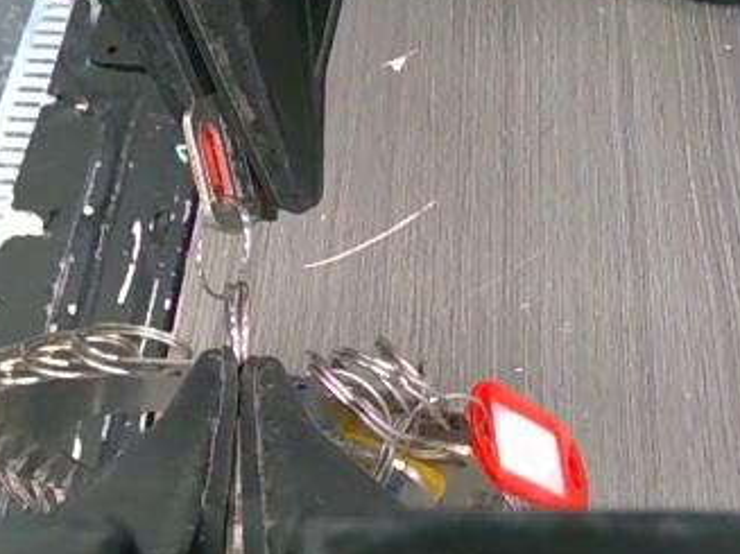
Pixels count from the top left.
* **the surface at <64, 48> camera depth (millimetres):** 521
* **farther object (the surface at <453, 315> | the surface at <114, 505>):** surface at <453, 315>
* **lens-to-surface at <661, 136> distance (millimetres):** 508
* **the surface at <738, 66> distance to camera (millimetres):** 531
